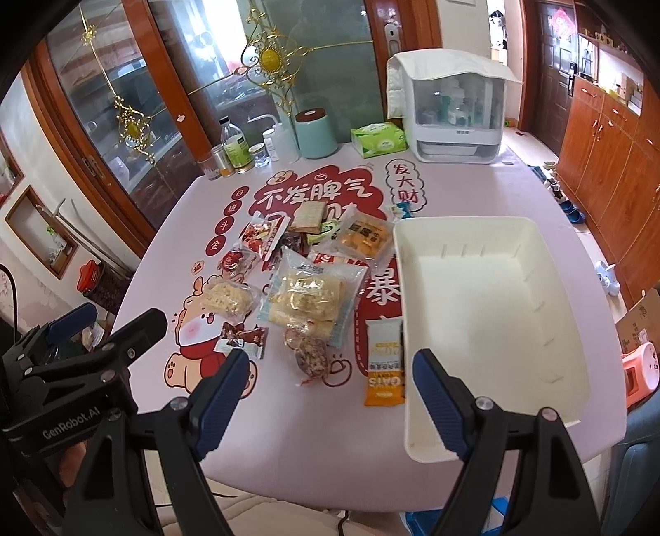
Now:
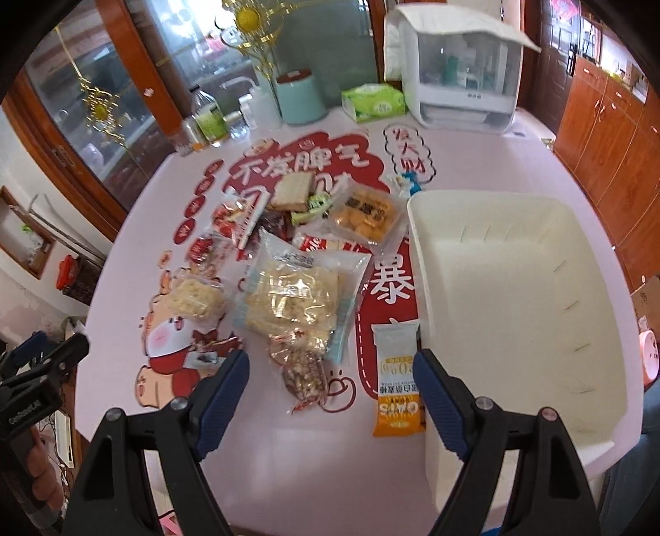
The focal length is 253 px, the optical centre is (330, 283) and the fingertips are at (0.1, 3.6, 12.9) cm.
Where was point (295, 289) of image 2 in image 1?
[308, 288]
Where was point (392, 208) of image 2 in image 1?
[385, 232]
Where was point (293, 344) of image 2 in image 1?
[305, 332]
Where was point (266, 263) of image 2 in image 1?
[287, 271]
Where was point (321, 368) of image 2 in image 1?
[326, 351]
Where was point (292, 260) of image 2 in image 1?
[307, 269]
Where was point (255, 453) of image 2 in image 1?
[270, 419]
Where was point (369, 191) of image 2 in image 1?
[369, 218]
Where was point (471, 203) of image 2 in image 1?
[446, 226]
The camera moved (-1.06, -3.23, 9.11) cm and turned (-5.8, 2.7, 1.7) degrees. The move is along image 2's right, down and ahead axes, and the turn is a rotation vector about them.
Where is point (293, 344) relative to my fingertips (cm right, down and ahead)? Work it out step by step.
Match in image 1: (305, 332)
Lens distortion: small
With the camera's turn undone = (305, 332) rotated by (5.8, -2.7, -1.7) degrees = (294, 307)
Disparity in y = 307 - 344 = -37 px
Pixels from centre = 307 - 283 = 24 px
Depth = (focal length * move down - pixels from centre * move ahead) / disparity = (253 * (-3.23) - 24 * 9.11) / (-37) = (-817.19 - 218.64) / (-37) = -1035.83 / (-37) = 28.0 cm
Right of the camera ~ -4.2 cm
Down from the camera ~ 7.0 cm
From the fingertips = (right, down, depth) - fingertips = (-4.2, 7.0, 28.0) - (0.1, 3.6, 12.9) = (-4.3, 3.4, 15.1) cm
Is that point where the fingertips would close? no
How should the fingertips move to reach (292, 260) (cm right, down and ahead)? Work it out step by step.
Match in image 1: (307, 269)
Lens distortion: small
With the camera's turn undone = (307, 269) rotated by (5.8, -2.7, -1.7) degrees = (294, 244)
Disparity in y = 244 - 260 = -16 px
Pixels from centre = 244 - 283 = -39 px
Depth = (focal length * move down - pixels from centre * move ahead) / disparity = (253 * (-3.23) - (-39) * 9.11) / (-16) = (-817.19 - (-355.29)) / (-16) = -461.9 / (-16) = 28.9 cm
Right of the camera = (x - centre x) * depth / focal length = (292 - 330) * 28.9 / 253 = -4.3 cm
Down from the camera = (y - centre y) * depth / focal length = (260 - 283) * 28.9 / 253 = -2.6 cm
From the fingertips = (right, down, depth) - fingertips = (-4.3, -2.6, 28.9) - (0.1, 3.6, 12.9) = (-4.4, -6.2, 16.0) cm
Is that point where the fingertips would close? no
